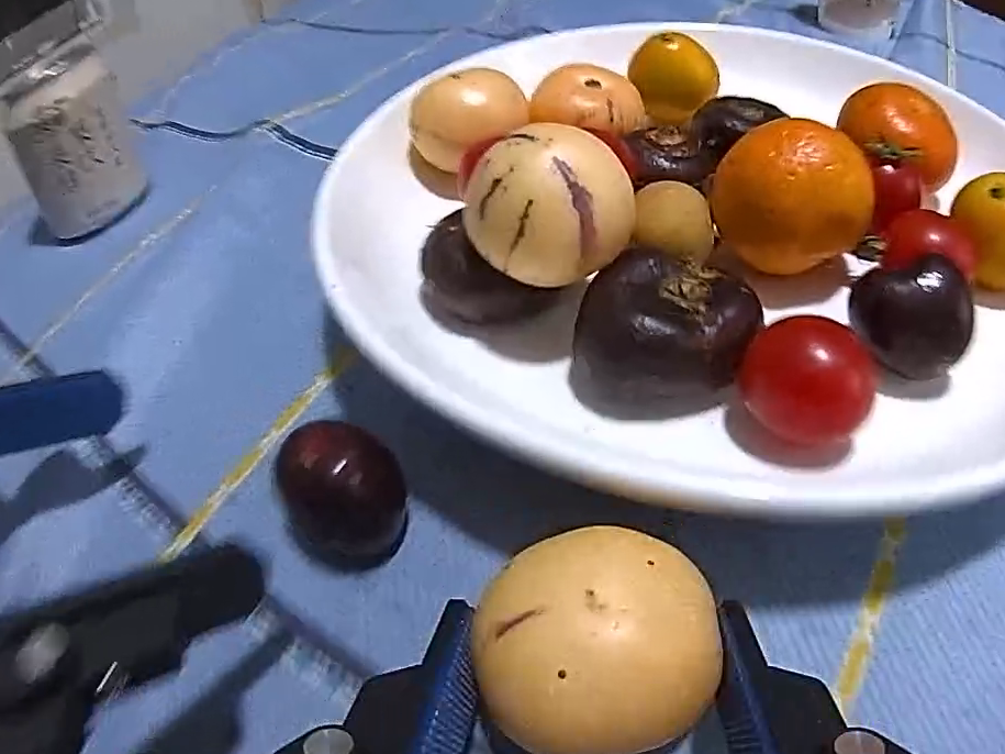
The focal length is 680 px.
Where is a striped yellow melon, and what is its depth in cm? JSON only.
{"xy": [550, 202], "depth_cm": 13.9}
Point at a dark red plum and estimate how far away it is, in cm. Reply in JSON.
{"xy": [342, 488], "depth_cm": 13.3}
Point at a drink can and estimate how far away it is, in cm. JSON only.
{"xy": [73, 151], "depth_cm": 22.2}
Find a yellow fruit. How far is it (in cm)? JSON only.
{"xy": [596, 662], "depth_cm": 10.1}
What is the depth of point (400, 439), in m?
0.170
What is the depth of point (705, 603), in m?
0.113
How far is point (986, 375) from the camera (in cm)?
16.4
